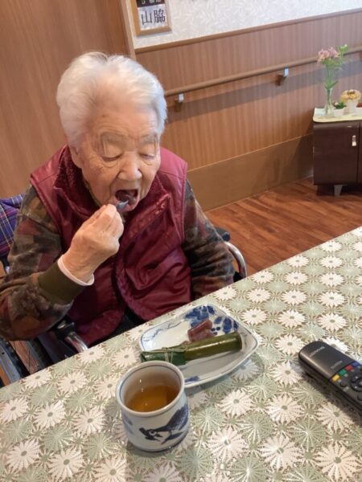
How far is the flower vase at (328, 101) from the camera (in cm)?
262.1
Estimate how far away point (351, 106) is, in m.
2.567
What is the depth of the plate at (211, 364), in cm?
60.8
